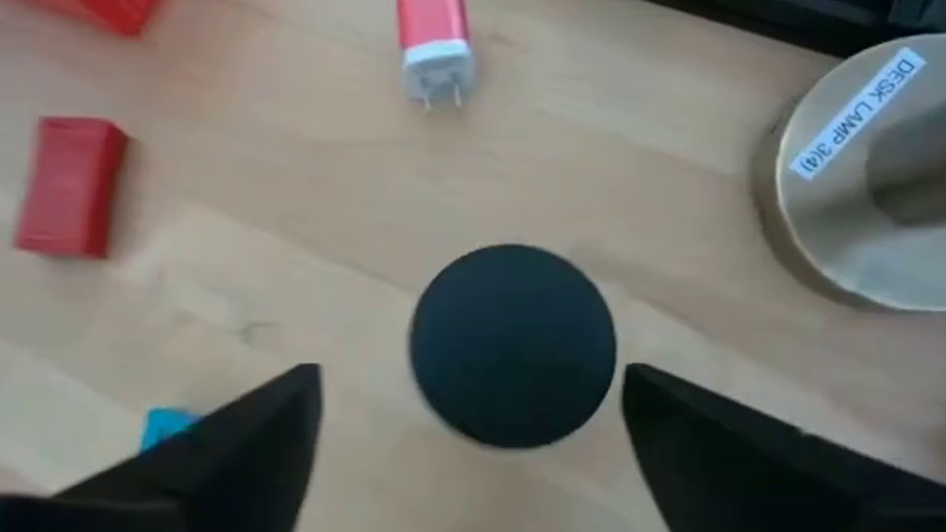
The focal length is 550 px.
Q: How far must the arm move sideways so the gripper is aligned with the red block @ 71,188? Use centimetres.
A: left 16.5 centimetres
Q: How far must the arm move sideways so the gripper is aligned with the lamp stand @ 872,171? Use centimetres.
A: right 14.4 centimetres
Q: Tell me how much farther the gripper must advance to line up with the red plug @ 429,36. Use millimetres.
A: 139 millimetres
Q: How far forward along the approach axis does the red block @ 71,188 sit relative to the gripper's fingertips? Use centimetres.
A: 14.5 centimetres
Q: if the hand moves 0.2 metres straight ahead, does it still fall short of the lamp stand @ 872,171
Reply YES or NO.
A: NO
